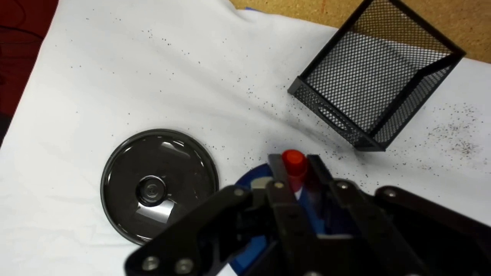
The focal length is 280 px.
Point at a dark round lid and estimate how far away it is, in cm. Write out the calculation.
Location: (159, 180)
Opposite edges: (105, 214), (200, 145)
Apparent size = √((200 − 105)² + (214 − 145)²) = 117 px
Actual size ≈ 11.7 cm
Depth = focal length × actual size / apparent size = 280 × 11.7 / 117 = 28.0 cm
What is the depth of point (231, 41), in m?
0.297
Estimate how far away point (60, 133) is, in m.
0.296
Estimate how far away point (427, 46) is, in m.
0.266
